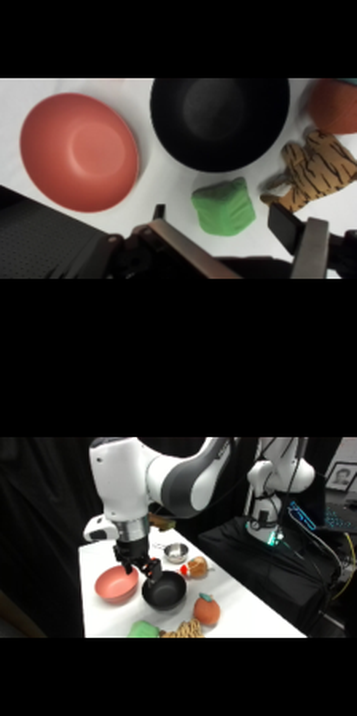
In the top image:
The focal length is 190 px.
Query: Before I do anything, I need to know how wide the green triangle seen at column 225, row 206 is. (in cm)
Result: 9.4 centimetres
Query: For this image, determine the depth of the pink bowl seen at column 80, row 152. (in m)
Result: 0.335 metres
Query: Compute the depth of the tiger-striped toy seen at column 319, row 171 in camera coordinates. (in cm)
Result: 26.3 centimetres
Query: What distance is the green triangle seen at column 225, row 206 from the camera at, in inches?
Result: 11.9 inches
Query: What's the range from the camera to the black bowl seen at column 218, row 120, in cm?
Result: 30.6 centimetres
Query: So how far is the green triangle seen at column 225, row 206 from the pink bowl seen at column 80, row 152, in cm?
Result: 26.2 centimetres
